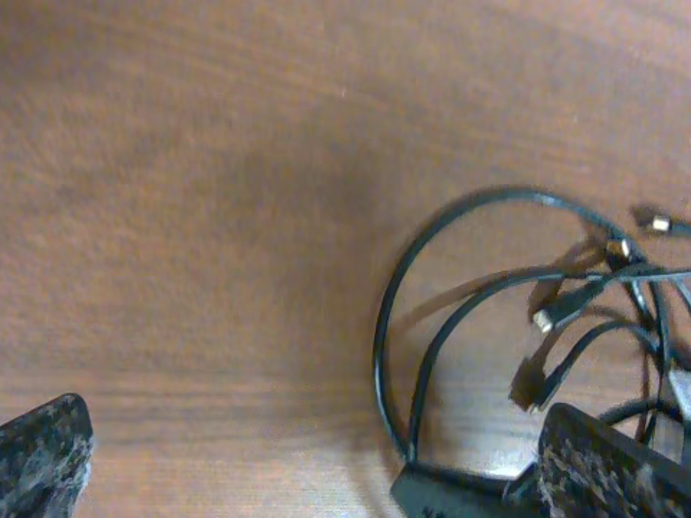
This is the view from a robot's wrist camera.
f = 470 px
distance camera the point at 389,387 Approximately 0.257 m.
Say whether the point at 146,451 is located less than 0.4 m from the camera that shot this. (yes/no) Yes.
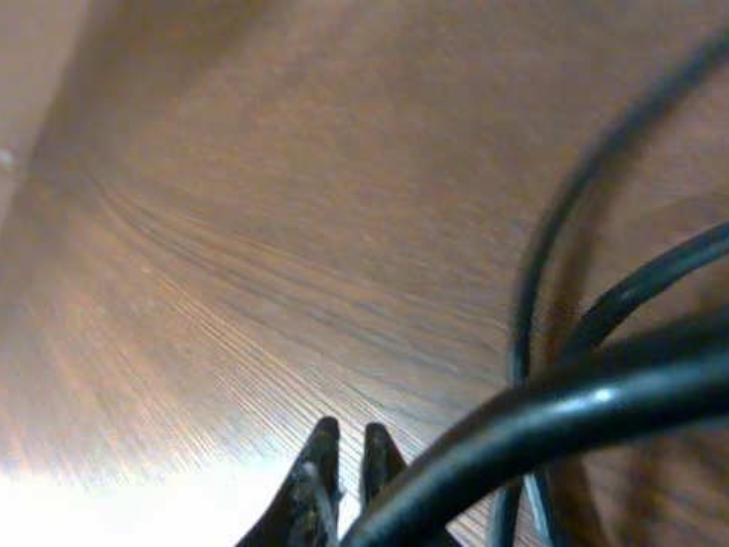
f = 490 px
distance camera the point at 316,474 Approximately 0.070 m.
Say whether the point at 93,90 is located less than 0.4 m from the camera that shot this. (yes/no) No.
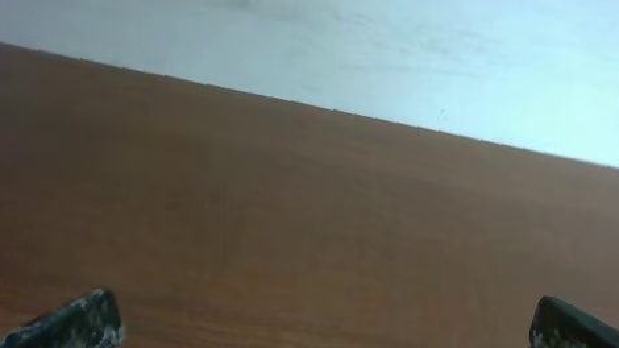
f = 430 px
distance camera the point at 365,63 Approximately 0.579 m.
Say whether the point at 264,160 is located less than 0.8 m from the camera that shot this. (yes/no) Yes.
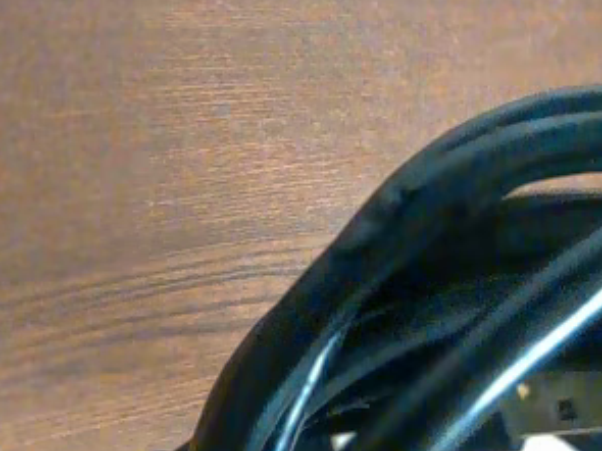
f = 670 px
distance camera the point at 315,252 Approximately 0.309 m.
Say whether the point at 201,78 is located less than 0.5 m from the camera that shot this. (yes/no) Yes.
